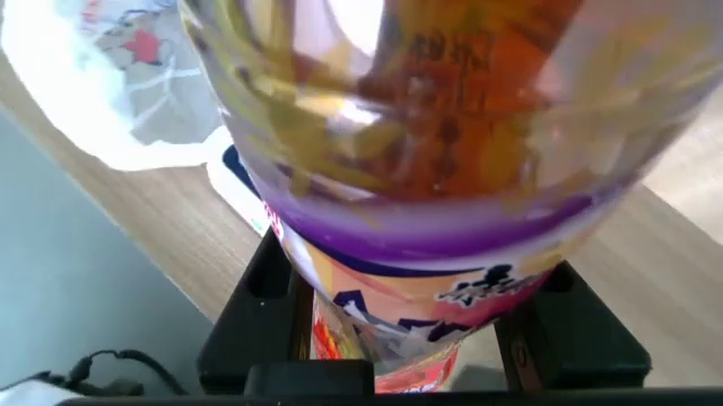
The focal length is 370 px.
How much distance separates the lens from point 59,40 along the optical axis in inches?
15.05

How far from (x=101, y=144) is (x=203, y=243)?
0.423 ft

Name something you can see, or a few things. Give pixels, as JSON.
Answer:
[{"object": "bottle", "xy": [429, 169]}]

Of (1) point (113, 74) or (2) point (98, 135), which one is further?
(1) point (113, 74)

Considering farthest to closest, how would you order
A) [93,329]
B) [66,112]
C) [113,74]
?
[93,329] > [113,74] > [66,112]

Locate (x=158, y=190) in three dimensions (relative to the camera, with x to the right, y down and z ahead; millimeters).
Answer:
(-214, -14, 387)

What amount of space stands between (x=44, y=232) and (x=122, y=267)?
0.764 ft

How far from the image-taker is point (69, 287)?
985mm

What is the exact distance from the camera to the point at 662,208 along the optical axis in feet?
1.573

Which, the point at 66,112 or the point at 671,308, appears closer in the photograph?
the point at 66,112

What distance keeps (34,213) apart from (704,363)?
1.447 meters

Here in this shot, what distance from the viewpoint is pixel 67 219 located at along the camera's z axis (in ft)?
3.377

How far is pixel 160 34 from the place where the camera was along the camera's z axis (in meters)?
0.436

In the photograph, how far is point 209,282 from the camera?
36.8 cm

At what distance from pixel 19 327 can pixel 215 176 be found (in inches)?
39.66

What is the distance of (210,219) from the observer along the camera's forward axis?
0.387 meters

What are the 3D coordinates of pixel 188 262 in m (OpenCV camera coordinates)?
(-0.175, 0.059, 0.370)

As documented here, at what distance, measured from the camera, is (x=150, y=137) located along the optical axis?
39.0cm
